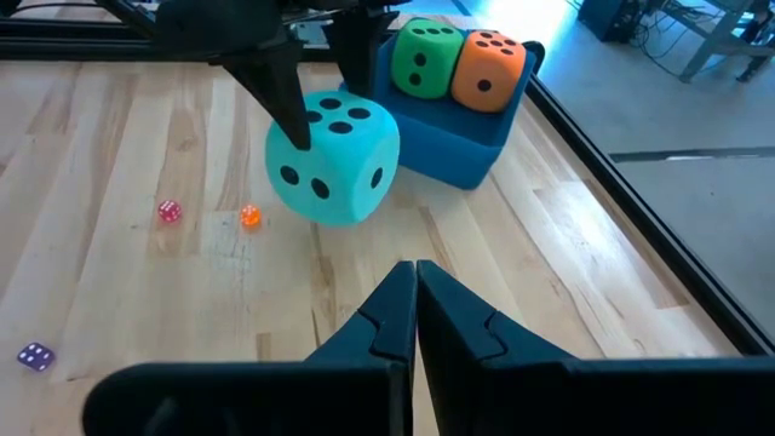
Query: How far away along the pointing direction is the teal die seen at <333, 158> from the gripper fingertips? (Unit: mm) A rough figure will do. Tell me briefly.
Result: Something like 169 mm.
Query: Is the robot's tool lined up with the teal die seen at <333, 158>, allowing 30 mm of error? Answer yes or no.
Result: no
